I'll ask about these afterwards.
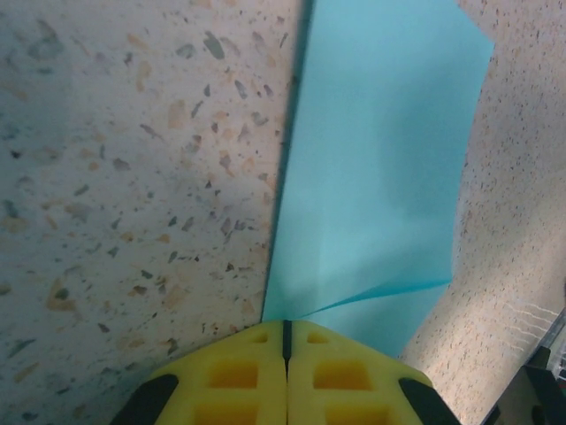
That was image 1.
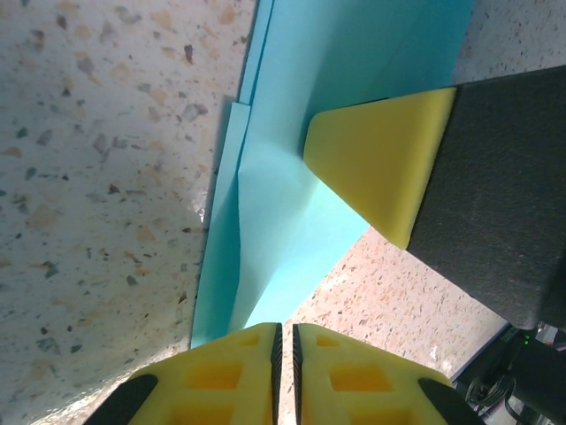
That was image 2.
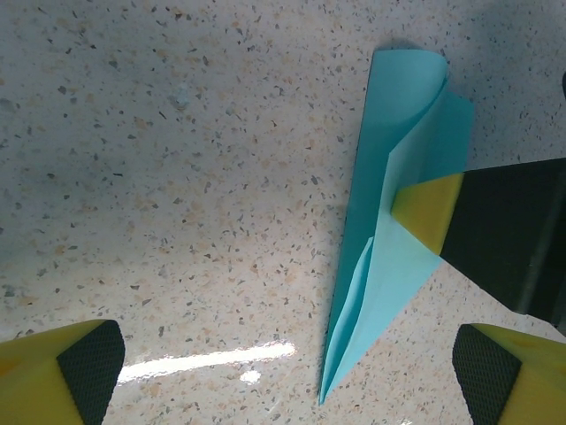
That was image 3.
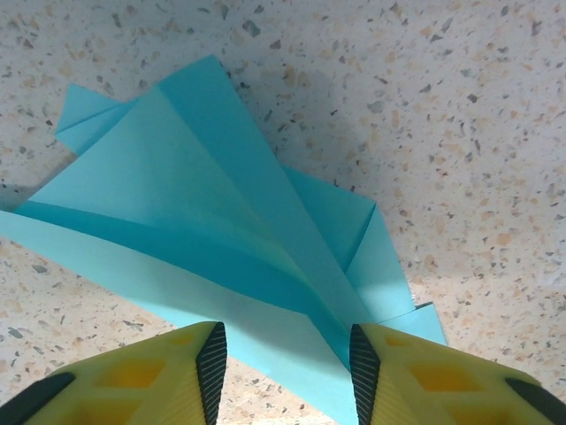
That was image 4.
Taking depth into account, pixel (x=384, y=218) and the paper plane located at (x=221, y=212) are 5.0 centimetres apart.
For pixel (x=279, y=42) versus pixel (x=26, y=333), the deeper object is pixel (x=26, y=333).
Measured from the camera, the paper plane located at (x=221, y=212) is 10.4 centimetres away.
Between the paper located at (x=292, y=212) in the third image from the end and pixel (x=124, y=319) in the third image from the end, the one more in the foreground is pixel (x=124, y=319) in the third image from the end.
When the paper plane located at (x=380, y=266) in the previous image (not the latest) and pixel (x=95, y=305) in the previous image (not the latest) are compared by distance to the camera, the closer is pixel (x=95, y=305) in the previous image (not the latest).
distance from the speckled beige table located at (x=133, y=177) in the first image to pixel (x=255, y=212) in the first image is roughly 2.8 centimetres
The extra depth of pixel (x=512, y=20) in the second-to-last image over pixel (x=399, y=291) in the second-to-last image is 4.1 centimetres.
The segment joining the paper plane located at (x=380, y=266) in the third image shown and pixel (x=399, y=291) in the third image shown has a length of 2.8 centimetres.
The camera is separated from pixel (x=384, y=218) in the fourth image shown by 10.6 centimetres.
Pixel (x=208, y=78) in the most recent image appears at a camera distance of 9.4 centimetres.
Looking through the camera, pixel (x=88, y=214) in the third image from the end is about 7.1 centimetres away.
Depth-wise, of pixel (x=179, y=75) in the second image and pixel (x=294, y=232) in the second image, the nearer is pixel (x=179, y=75) in the second image.
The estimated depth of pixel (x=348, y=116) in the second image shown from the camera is 8.5 centimetres.
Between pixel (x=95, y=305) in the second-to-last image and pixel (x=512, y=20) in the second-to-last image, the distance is 31.4 centimetres.
